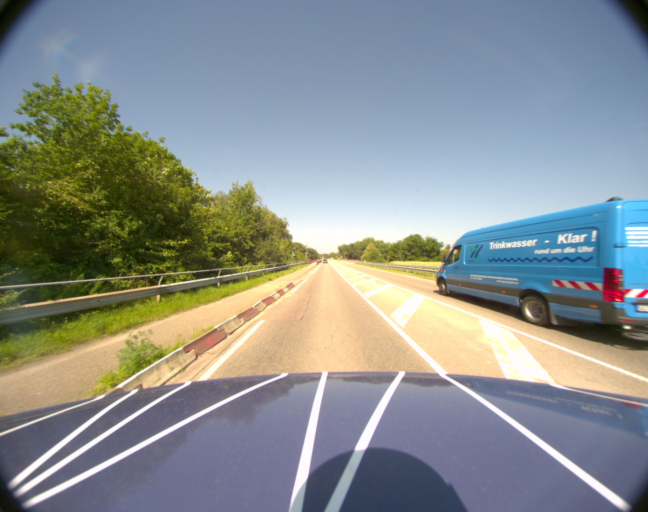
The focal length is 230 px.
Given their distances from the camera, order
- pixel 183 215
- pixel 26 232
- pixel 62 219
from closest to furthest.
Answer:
1. pixel 26 232
2. pixel 62 219
3. pixel 183 215

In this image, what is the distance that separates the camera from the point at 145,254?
28.3 feet

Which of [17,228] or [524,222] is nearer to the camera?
[524,222]

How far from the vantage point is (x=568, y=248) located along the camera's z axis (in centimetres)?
449

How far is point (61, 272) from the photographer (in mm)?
6815

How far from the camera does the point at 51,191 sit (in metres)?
6.14

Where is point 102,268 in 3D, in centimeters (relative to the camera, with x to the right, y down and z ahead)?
(-770, 34, 787)

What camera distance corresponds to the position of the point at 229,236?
706 inches

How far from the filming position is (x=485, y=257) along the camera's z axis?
22.4ft

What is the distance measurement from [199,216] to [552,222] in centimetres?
1326

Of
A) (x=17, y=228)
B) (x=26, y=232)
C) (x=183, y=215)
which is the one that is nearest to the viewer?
(x=26, y=232)

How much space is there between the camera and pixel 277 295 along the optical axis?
9546 mm

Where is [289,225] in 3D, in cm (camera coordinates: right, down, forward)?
(-744, -682, 4696)

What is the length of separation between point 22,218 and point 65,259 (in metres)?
1.44

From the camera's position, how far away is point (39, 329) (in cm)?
498

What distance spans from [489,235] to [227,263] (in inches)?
591

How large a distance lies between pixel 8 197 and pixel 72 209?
5.74 feet

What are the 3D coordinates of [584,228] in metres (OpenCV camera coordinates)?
(4.85, -0.56, 4.26)

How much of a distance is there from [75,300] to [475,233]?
11778mm

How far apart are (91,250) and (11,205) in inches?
96.0

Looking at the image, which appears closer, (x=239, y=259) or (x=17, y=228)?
(x=17, y=228)

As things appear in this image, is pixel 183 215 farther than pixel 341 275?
Yes

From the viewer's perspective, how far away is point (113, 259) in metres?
7.53
